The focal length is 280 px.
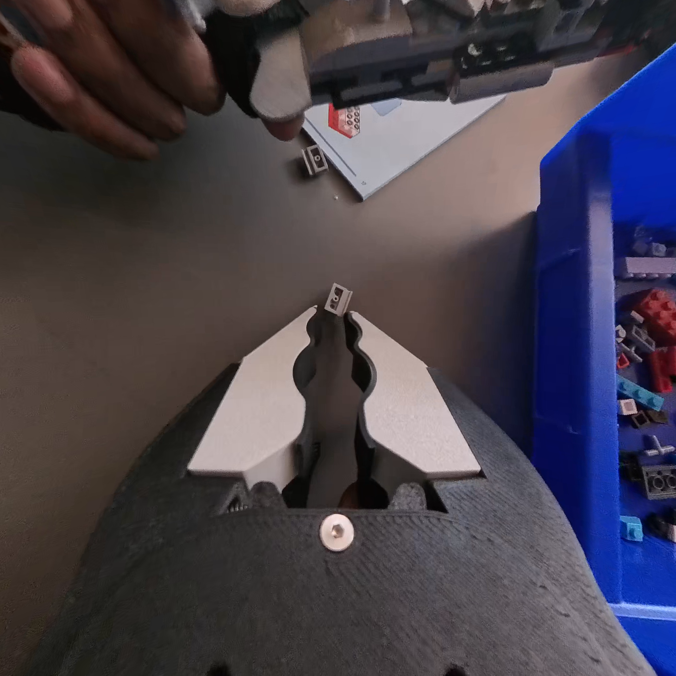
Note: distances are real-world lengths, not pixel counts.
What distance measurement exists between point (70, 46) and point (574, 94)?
0.903 ft

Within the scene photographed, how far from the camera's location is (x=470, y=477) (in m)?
0.065

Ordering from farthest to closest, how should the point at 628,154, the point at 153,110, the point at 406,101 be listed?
the point at 406,101, the point at 628,154, the point at 153,110

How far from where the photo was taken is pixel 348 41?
83mm

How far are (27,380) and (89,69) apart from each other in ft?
0.468

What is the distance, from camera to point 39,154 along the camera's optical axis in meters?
0.159

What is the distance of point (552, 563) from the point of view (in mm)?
51

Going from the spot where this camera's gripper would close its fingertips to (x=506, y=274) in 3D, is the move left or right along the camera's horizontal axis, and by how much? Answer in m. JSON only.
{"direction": "right", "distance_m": 0.104}

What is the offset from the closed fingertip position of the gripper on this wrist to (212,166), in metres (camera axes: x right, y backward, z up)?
(-0.072, -0.013, 0.086)

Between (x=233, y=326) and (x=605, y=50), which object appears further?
(x=233, y=326)

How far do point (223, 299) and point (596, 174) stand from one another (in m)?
0.188

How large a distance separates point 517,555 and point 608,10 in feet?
0.488

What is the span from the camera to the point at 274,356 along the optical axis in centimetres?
9.9

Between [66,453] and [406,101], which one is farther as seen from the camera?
[406,101]

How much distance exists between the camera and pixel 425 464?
0.217 feet

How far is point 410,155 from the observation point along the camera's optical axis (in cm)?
17.5

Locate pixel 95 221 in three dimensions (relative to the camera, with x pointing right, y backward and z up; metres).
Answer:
(-0.134, -0.156, 0.064)

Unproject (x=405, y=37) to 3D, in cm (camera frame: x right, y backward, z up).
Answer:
(2.0, -8.4, 9.0)

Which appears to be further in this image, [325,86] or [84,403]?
[84,403]

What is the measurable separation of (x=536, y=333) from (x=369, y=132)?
15.1cm

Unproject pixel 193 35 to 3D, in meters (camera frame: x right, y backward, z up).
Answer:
(-0.054, -0.105, 0.112)

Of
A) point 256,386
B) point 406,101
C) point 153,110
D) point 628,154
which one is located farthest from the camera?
point 406,101

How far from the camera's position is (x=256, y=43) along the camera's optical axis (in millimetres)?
114

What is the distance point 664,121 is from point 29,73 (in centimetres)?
24.1

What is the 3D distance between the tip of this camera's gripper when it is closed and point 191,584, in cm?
12.3

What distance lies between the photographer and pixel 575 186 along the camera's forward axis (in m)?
0.129

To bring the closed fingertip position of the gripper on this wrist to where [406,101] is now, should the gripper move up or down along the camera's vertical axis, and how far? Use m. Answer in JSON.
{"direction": "up", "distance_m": 0.135}
